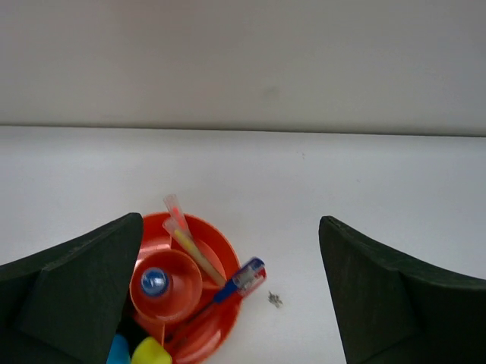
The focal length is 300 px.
Operator: Is the target, the orange container at pixel <208, 337>, left or right of where the fingers are?
Robot: Left.
Operator: Where does the yellow highlighter at pixel <171, 225> sit laterally compared with the fingertips?
Robot: 6.4 cm to the left.
Operator: Depth estimate for the yellow highlighter at pixel <171, 225>, please.
Robot: 29.9 cm.
